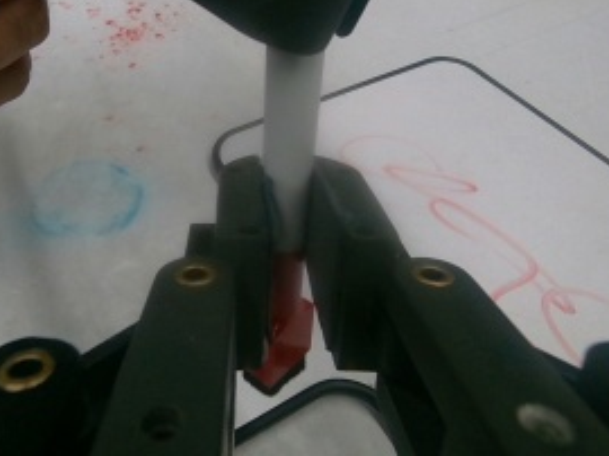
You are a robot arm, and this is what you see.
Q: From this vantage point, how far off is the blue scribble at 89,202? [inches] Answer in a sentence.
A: I'd estimate 8.4 inches.
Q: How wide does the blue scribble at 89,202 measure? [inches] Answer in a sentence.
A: I'd estimate 1.9 inches.
